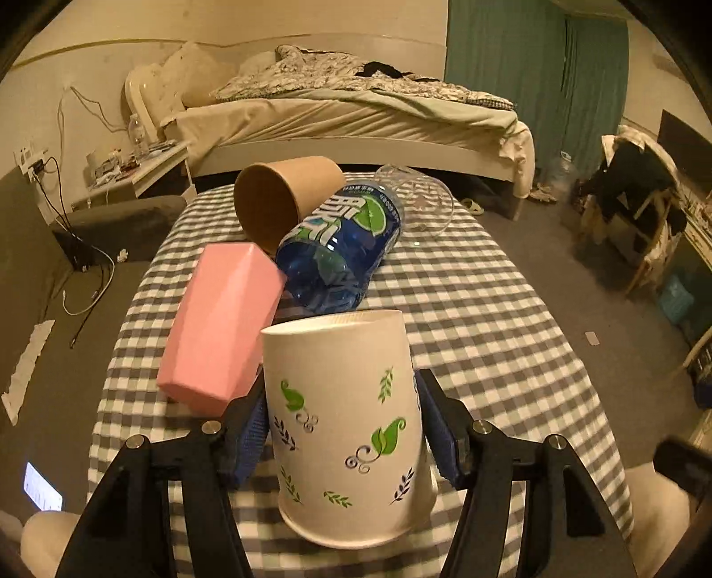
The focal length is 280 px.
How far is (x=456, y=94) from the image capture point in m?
1.057

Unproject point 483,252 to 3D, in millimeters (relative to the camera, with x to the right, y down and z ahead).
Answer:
(140, -41, 277)

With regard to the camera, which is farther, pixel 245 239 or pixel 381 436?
pixel 245 239

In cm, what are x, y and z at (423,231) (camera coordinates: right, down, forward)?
(7.6, -6.5, 29.8)

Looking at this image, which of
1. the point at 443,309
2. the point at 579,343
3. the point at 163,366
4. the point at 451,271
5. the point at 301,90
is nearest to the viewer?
the point at 163,366

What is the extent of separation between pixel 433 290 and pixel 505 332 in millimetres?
72

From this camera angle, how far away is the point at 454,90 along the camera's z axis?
3.520 feet

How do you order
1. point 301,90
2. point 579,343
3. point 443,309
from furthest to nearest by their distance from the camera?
1. point 301,90
2. point 579,343
3. point 443,309

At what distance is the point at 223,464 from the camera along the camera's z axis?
0.057 m

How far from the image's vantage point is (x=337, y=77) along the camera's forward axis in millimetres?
1105

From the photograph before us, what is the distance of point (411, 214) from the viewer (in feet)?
1.061

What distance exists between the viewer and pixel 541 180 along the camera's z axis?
212.8cm

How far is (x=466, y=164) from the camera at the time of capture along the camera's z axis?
1231 mm

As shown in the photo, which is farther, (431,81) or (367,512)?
(431,81)

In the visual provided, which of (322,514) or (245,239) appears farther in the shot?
(245,239)

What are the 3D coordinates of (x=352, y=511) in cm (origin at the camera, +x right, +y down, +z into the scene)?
(0.0, 7.2, 6.8)

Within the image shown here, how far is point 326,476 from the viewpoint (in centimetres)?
7.1

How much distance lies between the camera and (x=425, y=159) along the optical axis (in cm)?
121.9

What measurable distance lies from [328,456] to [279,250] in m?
0.139

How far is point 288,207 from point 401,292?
0.464 feet

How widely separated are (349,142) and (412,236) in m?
1.065

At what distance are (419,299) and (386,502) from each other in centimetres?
16.8

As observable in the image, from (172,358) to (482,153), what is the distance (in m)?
1.503
